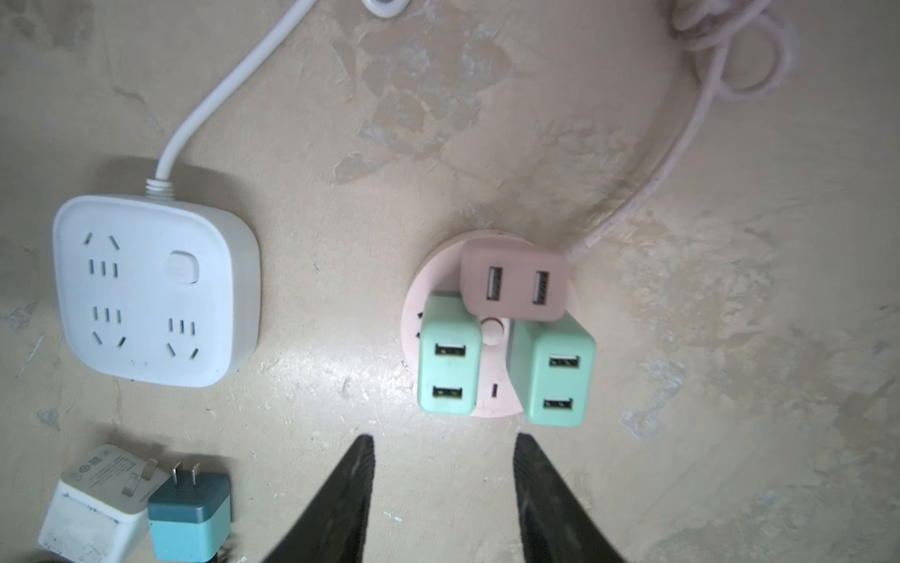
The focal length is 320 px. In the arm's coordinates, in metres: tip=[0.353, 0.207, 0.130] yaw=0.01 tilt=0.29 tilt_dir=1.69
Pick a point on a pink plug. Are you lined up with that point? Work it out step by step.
Pink plug: pixel (513, 285)
Where the gripper would land: (444, 388)
Offset right in the picture ≈ 0.026 m
Offset up in the picture ≈ 0.042 m
Picture right, in the arm's axes = (cos(yaw), sin(yaw)) = (cos(0.01), sin(0.01)) = (1.000, 0.010)
Picture up, in the arm's axes = (-sin(yaw), cos(yaw)) = (-0.010, 1.000)
Move = offset right × picture right + offset up × picture up = 0.026 × (1.000, 0.010) + 0.042 × (-0.010, 1.000) = (0.026, 0.042) m
New position = tip + move = (0.353, 0.207) + (0.026, 0.042) = (0.379, 0.249) m
Distance to move = √(0.026² + 0.042²) = 0.049 m
Lined up (within 0.02 m)? 0.049 ≥ 0.02, so no
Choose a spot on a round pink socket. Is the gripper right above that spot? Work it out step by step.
Round pink socket: pixel (491, 405)
Where the gripper would land: (444, 388)
Offset right in the picture ≈ 0.026 m
Offset up in the picture ≈ -0.034 m
Picture right, in the arm's axes = (cos(yaw), sin(yaw)) = (cos(0.01), sin(0.01)) = (1.000, 0.010)
Picture up, in the arm's axes = (-sin(yaw), cos(yaw)) = (-0.010, 1.000)
Move = offset right × picture right + offset up × picture up = 0.026 × (1.000, 0.010) + (-0.034) × (-0.010, 1.000) = (0.026, -0.034) m
New position = tip + move = (0.353, 0.207) + (0.026, -0.034) = (0.379, 0.173) m
Distance to move = √(0.026² + (-0.034)²) = 0.043 m
Lined up (within 0.02 m)? 0.043 ≥ 0.02, so no
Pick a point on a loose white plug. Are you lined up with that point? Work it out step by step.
Loose white plug: pixel (97, 501)
Where the gripper would land: (444, 388)
Offset right in the picture ≈ -0.221 m
Offset up in the picture ≈ -0.101 m
Picture right, in the arm's axes = (cos(yaw), sin(yaw)) = (cos(0.01), sin(0.01)) = (1.000, 0.010)
Picture up, in the arm's axes = (-sin(yaw), cos(yaw)) = (-0.010, 1.000)
Move = offset right × picture right + offset up × picture up = -0.221 × (1.000, 0.010) + (-0.101) × (-0.010, 1.000) = (-0.220, -0.103) m
New position = tip + move = (0.353, 0.207) + (-0.220, -0.103) = (0.133, 0.104) m
Distance to move = √((-0.220)² + (-0.103)²) = 0.243 m
Lined up (within 0.02 m)? 0.243 ≥ 0.02, so no
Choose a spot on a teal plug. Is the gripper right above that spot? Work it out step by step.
Teal plug: pixel (190, 512)
Where the gripper would land: (444, 388)
Offset right in the picture ≈ -0.167 m
Offset up in the picture ≈ -0.112 m
Picture right, in the arm's axes = (cos(yaw), sin(yaw)) = (cos(0.01), sin(0.01)) = (1.000, 0.010)
Picture up, in the arm's axes = (-sin(yaw), cos(yaw)) = (-0.010, 1.000)
Move = offset right × picture right + offset up × picture up = -0.167 × (1.000, 0.010) + (-0.112) × (-0.010, 1.000) = (-0.166, -0.114) m
New position = tip + move = (0.353, 0.207) + (-0.166, -0.114) = (0.187, 0.093) m
Distance to move = √((-0.166)² + (-0.114)²) = 0.201 m
Lined up (within 0.02 m)? 0.201 ≥ 0.02, so no
